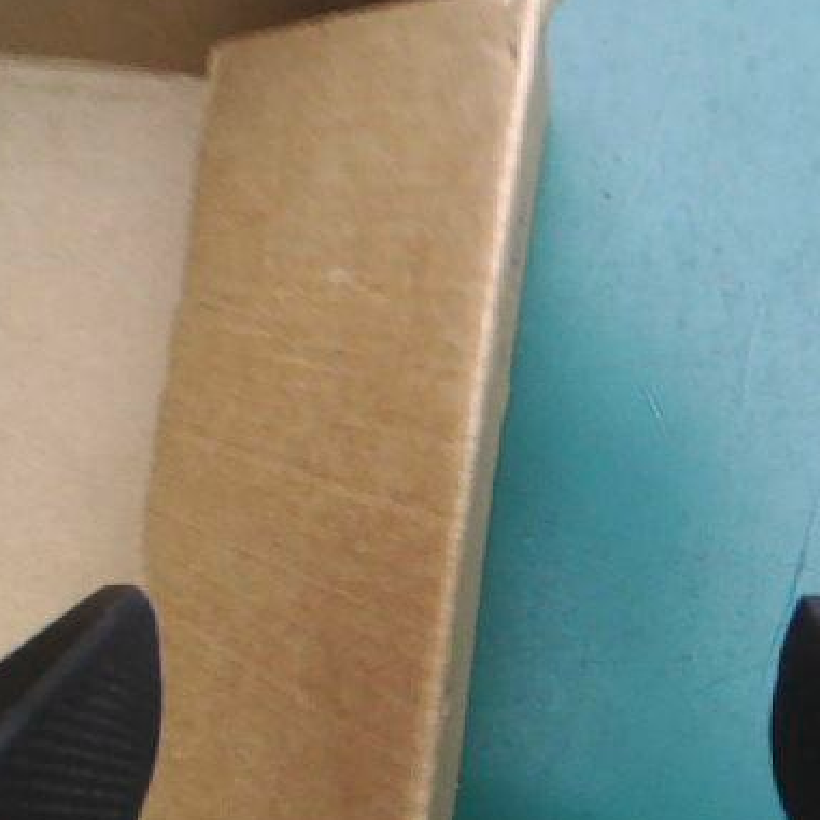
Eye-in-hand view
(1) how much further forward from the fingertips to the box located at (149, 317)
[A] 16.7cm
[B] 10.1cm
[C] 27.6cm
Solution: [A]
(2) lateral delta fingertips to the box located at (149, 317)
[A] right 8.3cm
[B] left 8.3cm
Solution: [B]
